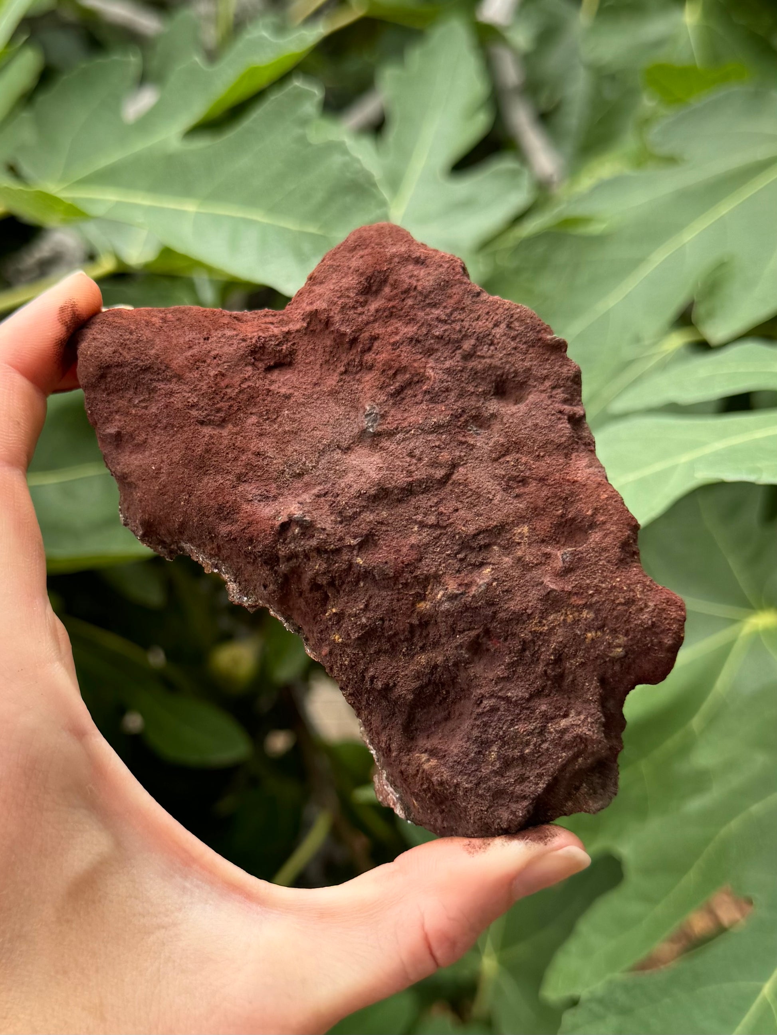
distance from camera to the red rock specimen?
about 248 mm

